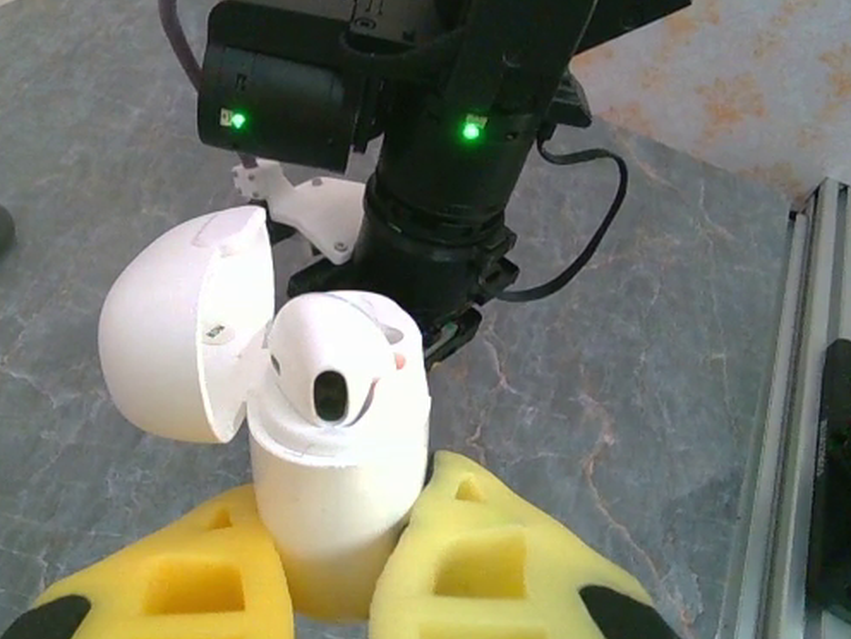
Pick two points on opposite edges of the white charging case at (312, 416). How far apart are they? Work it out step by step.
Real size ~ 4.2 cm
Endpoints: (156, 241), (404, 520)
Apparent size = sqrt((404 - 156)**2 + (520 - 241)**2) = 373 px
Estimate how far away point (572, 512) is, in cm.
35.6
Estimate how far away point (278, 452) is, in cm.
6.9
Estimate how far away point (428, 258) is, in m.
0.273
